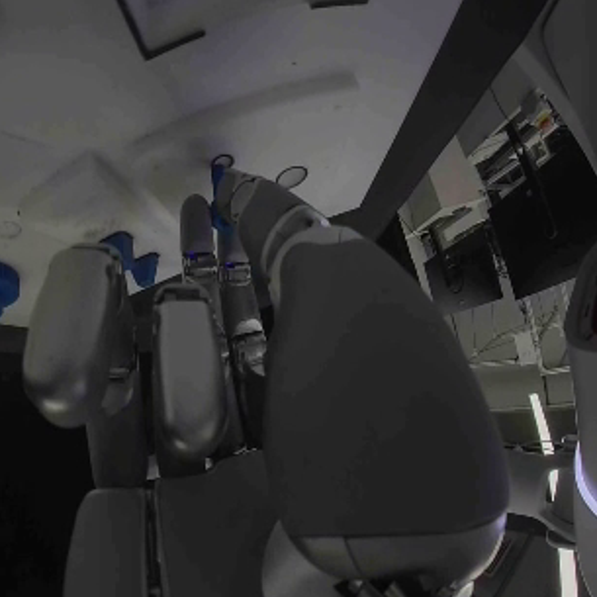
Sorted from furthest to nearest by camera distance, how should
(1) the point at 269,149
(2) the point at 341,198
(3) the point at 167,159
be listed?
1. (2) the point at 341,198
2. (1) the point at 269,149
3. (3) the point at 167,159

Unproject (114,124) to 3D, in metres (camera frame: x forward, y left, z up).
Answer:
(0.082, 0.074, 0.057)

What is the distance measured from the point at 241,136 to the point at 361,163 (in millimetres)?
110

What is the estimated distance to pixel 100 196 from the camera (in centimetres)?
10.9

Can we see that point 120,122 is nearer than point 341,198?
Yes

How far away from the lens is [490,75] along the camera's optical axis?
0.137 m

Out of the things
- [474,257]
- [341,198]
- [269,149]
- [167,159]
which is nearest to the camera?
[167,159]

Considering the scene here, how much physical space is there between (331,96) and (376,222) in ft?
0.877

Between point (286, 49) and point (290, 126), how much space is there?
0.037 metres

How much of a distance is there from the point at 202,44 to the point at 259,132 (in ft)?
0.158

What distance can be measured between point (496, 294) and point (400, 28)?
5.482ft

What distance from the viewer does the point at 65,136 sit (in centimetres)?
7.2

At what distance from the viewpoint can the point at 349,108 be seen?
129 millimetres

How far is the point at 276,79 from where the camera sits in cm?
9.9

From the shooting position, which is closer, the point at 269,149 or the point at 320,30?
the point at 320,30

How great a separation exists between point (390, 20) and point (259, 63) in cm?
5.9

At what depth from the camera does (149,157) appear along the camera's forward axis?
104mm

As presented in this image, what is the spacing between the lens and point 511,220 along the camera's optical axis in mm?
894

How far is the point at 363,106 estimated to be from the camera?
5.25 inches

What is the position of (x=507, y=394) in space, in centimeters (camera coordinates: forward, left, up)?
(300.2, -299.5, -110.1)

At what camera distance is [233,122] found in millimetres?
106

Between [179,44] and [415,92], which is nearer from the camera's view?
[179,44]

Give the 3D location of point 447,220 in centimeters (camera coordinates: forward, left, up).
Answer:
(161.0, -101.5, 42.3)
